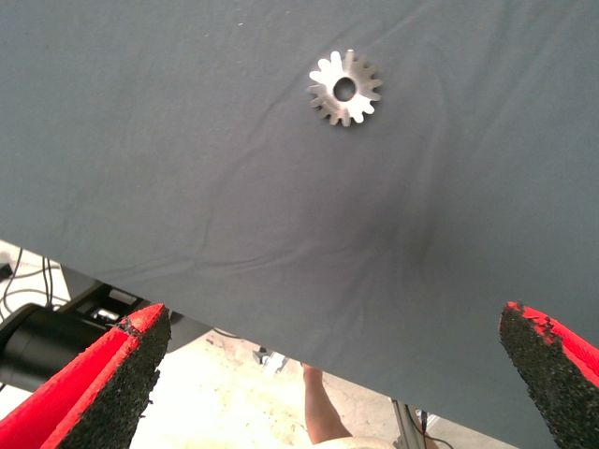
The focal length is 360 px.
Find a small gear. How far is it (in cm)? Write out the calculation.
Position in the image: (350, 72)
Edges: (325, 117), (365, 58)
Size in pixels = √((365 − 325)² + (117 − 58)²) = 71 px
True size ≈ 5.1 cm
Depth = focal length × true size ÷ size in pixels = 360 × 5.1 ÷ 71 = 25.9 cm
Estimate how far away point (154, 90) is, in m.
0.280
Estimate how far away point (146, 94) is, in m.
0.281
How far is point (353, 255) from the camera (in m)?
0.339
